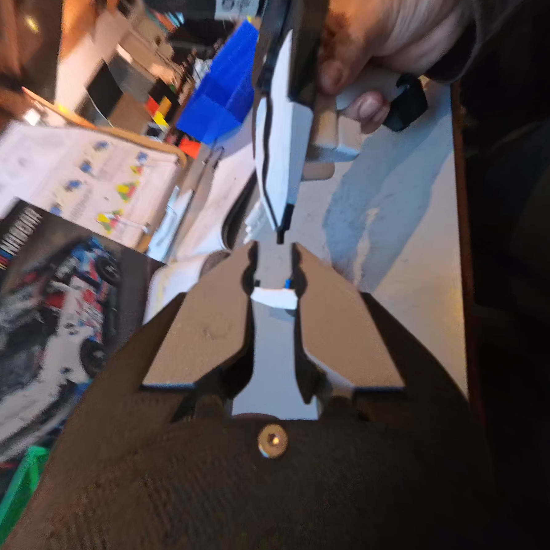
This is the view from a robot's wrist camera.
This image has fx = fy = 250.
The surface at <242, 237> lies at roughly 363 mm from the camera.
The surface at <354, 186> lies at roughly 236 mm from the camera.
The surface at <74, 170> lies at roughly 569 mm from the camera.
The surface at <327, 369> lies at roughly 68 mm from the camera.
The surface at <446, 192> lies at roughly 169 mm from the camera.
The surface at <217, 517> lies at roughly 42 mm from the camera.
